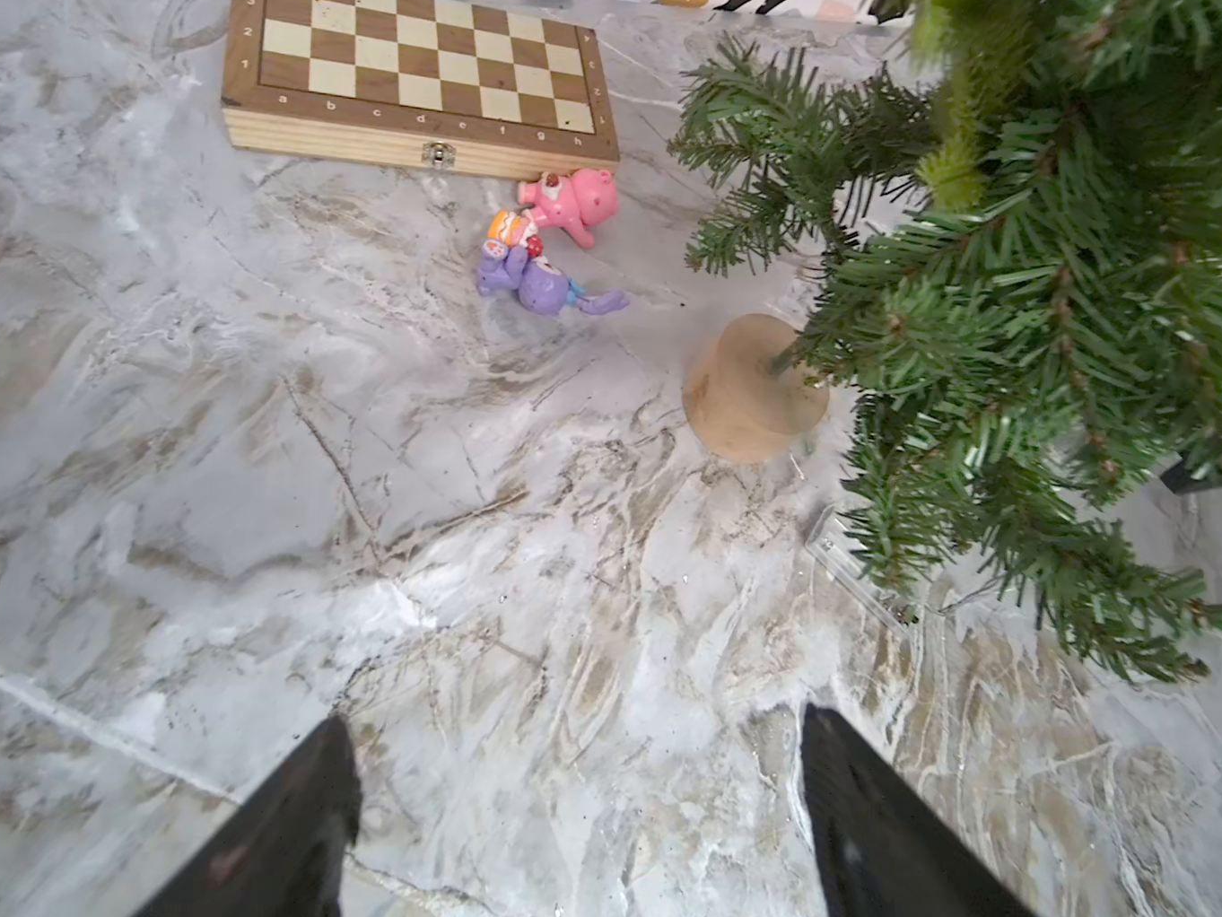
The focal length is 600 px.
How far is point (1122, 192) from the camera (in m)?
0.173
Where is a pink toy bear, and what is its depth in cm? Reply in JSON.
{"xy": [573, 203], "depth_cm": 39.2}
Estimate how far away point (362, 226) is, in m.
0.365
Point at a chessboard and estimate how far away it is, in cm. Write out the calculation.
Position in the image: (370, 72)
Edge pixels: (226, 50), (608, 97)
Size in the image = √((608 − 226)² + (97 − 50)²) = 385 px
Real size ≈ 23.6 cm
Depth = focal length × real size ÷ size in the image = 600 × 23.6 ÷ 385 = 36.8 cm
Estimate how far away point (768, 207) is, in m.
0.264
